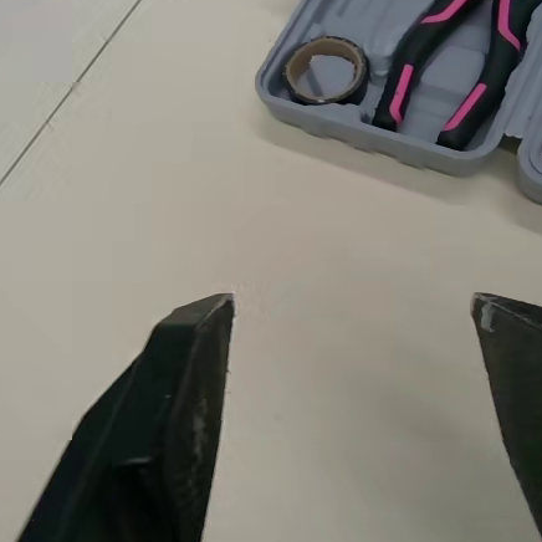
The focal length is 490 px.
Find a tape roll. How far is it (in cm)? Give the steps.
Position in the image: (323, 46)
Opposite edges: (284, 70), (368, 70)
Span in pixels = 368 - 284 = 84 px
Real span ≈ 4.1 cm
Depth = focal length * real span / span in pixels = 490 * 4.1 / 84 = 23.9 cm
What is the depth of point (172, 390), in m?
0.064
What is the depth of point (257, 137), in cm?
26.2
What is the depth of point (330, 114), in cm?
22.4
